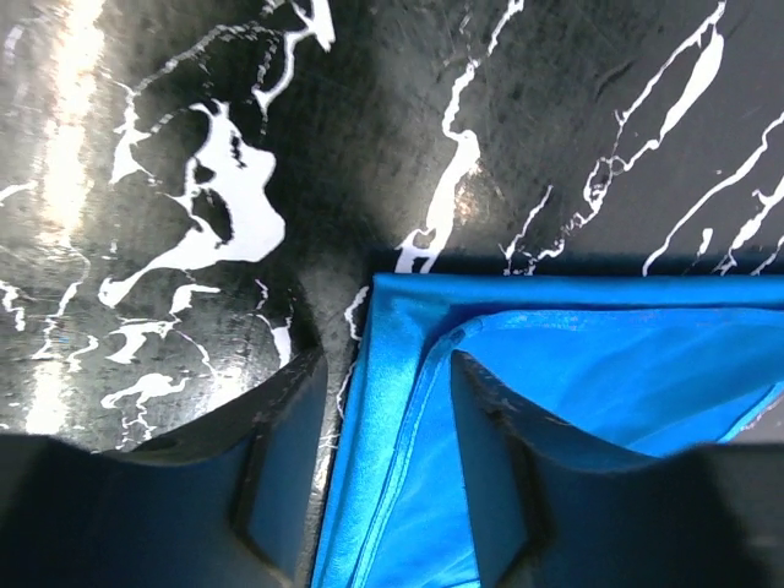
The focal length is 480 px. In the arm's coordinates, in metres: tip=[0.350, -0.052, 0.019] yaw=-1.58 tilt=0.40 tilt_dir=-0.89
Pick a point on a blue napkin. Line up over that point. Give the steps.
Blue napkin: at (659, 366)
Going straight down, the gripper lands at: (387, 360)
Gap right in the picture ~ 0.121 m
Gap up in the picture ~ -0.037 m
Picture right, in the arm's axes = (cos(yaw), sin(yaw)) = (cos(-1.58), sin(-1.58)) = (-0.009, -1.000)
Picture up, in the arm's axes = (-sin(yaw), cos(yaw)) = (1.000, -0.009)
Move = gap right * picture right + gap up * picture up = 0.121 * (-0.009, -1.000) + (-0.037) * (1.000, -0.009) = (-0.038, -0.121) m
New position = tip + move = (0.350, -0.052) + (-0.038, -0.121) = (0.312, -0.173) m
Distance to move = sqrt((-0.038)**2 + (-0.121)**2) = 0.127 m
Lined up before moving (within 0.02 m)? 0.127 >= 0.02, so no
